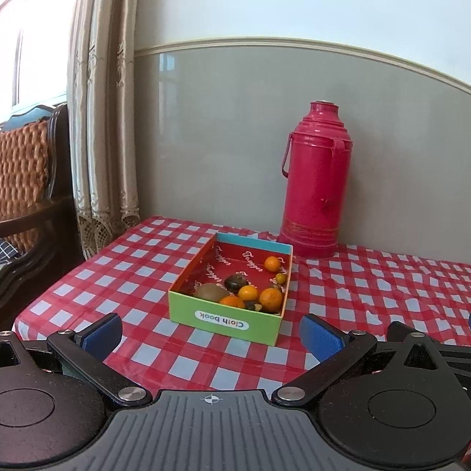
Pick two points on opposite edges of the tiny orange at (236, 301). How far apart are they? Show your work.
Actual size ≈ 3.3 cm
Opposite edges: (222, 298), (244, 303)
Apparent size = √((244 − 222)² + (303 − 298)²) = 23 px
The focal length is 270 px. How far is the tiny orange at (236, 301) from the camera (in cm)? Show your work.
Depth = focal length × actual size ÷ apparent size = 270 × 3.3 ÷ 23 = 38.7 cm
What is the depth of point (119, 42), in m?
0.577
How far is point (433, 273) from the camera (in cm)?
52.7
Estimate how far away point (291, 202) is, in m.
0.593
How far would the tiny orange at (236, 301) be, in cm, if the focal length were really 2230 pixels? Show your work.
Depth = focal length × actual size ÷ apparent size = 2230 × 3.3 ÷ 23 = 320.0 cm
